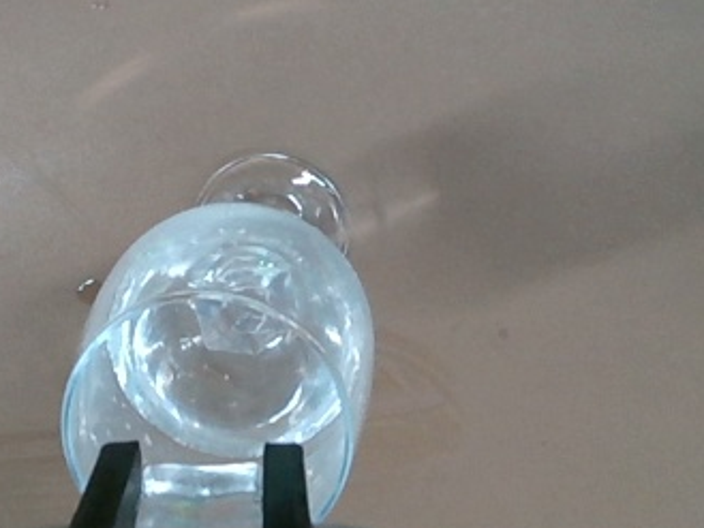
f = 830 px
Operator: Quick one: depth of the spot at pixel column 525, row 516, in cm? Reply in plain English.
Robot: The spot at pixel column 525, row 516 sits about 40.4 centimetres away.
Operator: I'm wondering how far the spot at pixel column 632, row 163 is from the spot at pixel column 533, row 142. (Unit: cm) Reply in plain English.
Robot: My estimate is 4.2 centimetres.
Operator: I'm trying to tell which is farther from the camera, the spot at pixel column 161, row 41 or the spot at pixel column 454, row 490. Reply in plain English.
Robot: The spot at pixel column 454, row 490 is further.
